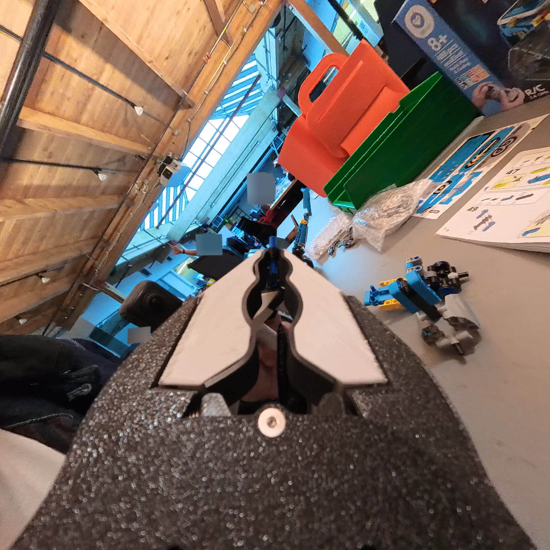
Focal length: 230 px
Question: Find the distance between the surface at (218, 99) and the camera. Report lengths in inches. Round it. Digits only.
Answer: 174

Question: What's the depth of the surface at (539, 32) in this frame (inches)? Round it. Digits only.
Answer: 10

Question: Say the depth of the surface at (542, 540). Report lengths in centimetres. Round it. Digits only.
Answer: 11

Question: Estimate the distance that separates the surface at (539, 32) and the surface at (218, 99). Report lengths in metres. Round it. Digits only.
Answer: 5.35

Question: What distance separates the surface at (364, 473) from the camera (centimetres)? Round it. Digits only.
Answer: 4

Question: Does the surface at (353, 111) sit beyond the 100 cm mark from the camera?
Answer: No.

